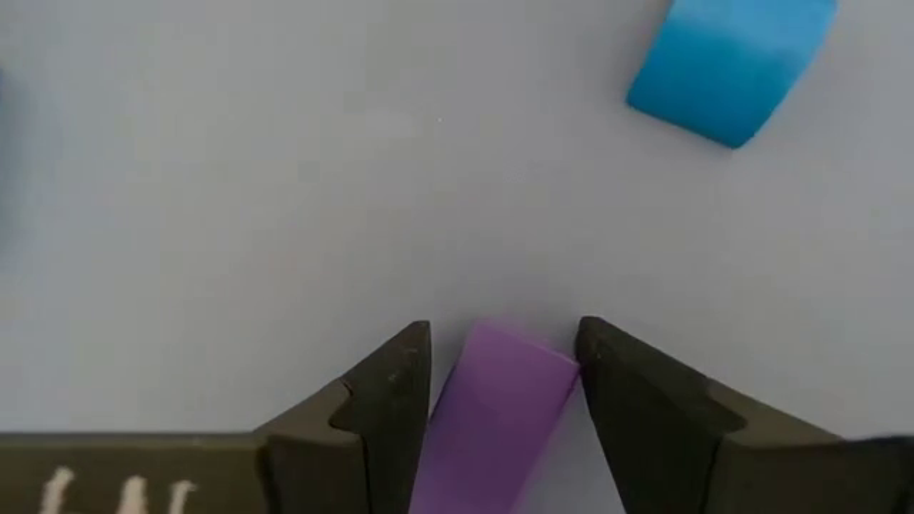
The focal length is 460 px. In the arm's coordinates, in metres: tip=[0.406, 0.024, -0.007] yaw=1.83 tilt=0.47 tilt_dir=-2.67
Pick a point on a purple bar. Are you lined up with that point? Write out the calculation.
Purple bar: pixel (509, 386)
Where the gripper would land: (503, 338)
Gap right in the picture ≈ 0.001 m
Gap up in the picture ≈ -0.009 m
Picture right, in the arm's axes = (cos(yaw), sin(yaw)) = (cos(1.83), sin(1.83)) = (-0.256, 0.967)
Picture up, in the arm's axes = (-sin(yaw), cos(yaw)) = (-0.967, -0.256)
Move = gap right × picture right + gap up × picture up = 0.001 × (-0.256, 0.967) + (-0.009) × (-0.967, -0.256) = (0.008, 0.003) m
New position = tip + move = (0.406, 0.024) + (0.008, 0.003) = (0.414, 0.027) m
Distance to move = √(0.008² + 0.003²) = 0.009 m
Lined up (within 0.02 m)? 0.009 < 0.02, so yes
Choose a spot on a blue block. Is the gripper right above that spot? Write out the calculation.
Blue block: pixel (731, 54)
Where the gripper would land: (503, 338)
Gap right in the picture ≈ 0.045 m
Gap up in the picture ≈ 0.057 m
Picture right, in the arm's axes = (cos(yaw), sin(yaw)) = (cos(1.83), sin(1.83)) = (-0.256, 0.967)
Picture up, in the arm's axes = (-sin(yaw), cos(yaw)) = (-0.967, -0.256)
Move = gap right × picture right + gap up × picture up = 0.045 × (-0.256, 0.967) + 0.057 × (-0.967, -0.256) = (-0.067, 0.029) m
New position = tip + move = (0.406, 0.024) + (-0.067, 0.029) = (0.339, 0.053) m
Distance to move = √((-0.067)² + 0.029²) = 0.073 m
Lined up (within 0.02 m)? 0.073 ≥ 0.02, so no
